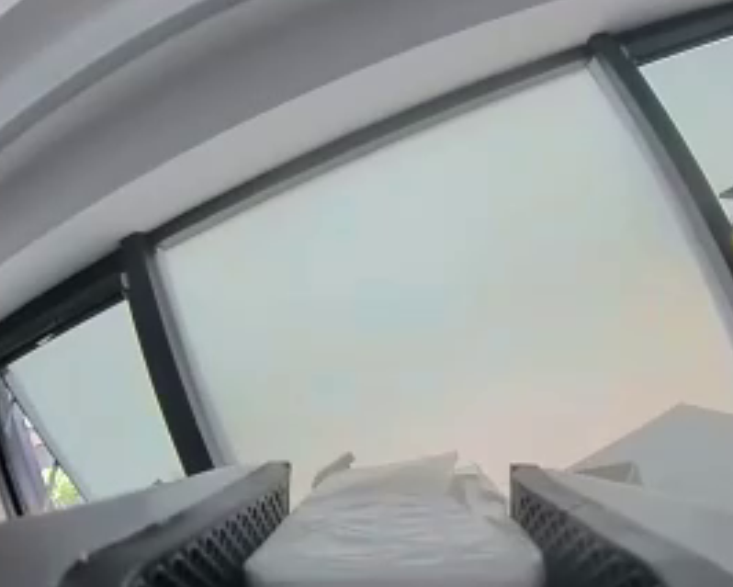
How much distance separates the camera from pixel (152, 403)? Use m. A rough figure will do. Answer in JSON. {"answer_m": 1.4}
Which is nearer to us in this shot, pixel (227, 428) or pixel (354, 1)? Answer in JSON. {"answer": "pixel (354, 1)"}
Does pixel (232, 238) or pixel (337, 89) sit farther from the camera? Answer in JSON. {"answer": "pixel (232, 238)"}
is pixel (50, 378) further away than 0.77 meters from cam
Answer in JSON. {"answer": true}
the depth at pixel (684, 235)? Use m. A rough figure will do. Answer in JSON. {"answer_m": 1.1}
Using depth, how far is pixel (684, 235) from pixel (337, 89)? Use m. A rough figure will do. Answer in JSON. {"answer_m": 1.1}
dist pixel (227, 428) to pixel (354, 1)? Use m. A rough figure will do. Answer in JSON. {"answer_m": 1.3}
